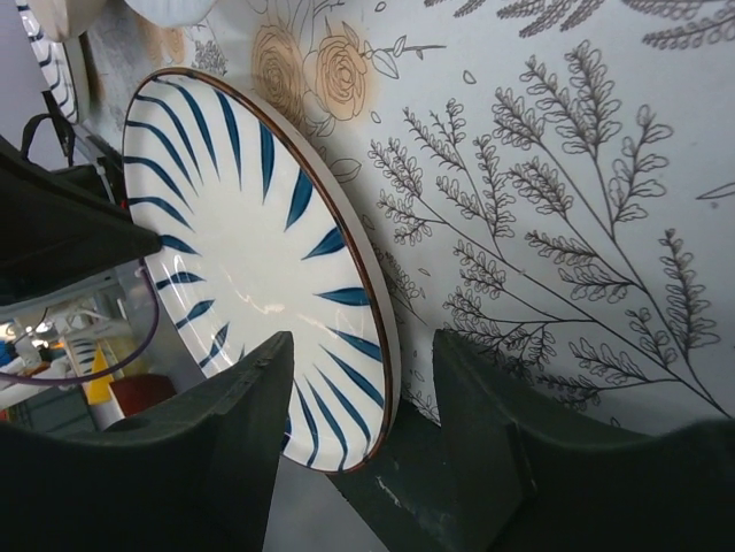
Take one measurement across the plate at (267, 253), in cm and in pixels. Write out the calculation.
True size ≈ 19.3 cm
Edge pixels: (158, 71), (367, 457)
Size in the image = √((367 - 158)² + (457 - 71)²) = 439 px
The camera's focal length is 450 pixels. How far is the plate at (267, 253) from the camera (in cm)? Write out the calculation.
Distance = focal length · true size / size in the image = 450 · 19.3 / 439 = 19.8 cm
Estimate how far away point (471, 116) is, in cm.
11.2
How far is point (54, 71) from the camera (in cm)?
49.0
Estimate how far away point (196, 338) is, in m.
0.297
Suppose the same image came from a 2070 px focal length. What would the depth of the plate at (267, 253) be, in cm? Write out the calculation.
Distance = focal length · true size / size in the image = 2070 · 19.3 / 439 = 91.0 cm
